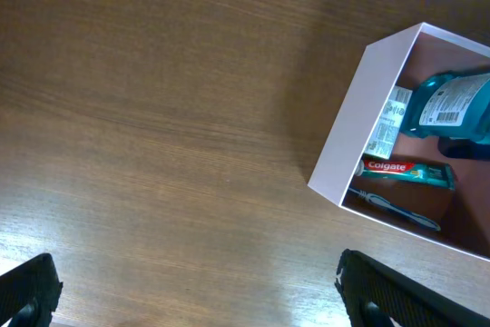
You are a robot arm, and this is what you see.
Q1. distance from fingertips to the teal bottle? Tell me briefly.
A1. Something like 0.333m.

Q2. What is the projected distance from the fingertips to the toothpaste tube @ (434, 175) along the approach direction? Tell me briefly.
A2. 0.259m or so.

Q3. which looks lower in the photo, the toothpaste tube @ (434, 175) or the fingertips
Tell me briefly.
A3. In the photo, the fingertips appear lower than the toothpaste tube @ (434, 175).

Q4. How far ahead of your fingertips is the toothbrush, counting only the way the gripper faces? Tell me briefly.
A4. The toothbrush: 0.259m.

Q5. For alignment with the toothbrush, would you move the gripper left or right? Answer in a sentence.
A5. I'm going with right.

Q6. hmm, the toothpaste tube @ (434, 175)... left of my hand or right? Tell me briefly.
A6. Right!

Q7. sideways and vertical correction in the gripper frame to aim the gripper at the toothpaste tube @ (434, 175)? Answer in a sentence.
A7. Move the gripper 0.297m right and 0.105m down.

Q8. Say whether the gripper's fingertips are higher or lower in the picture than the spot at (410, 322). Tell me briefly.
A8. In the picture, the gripper's fingertips appear higher than the spot at (410, 322).

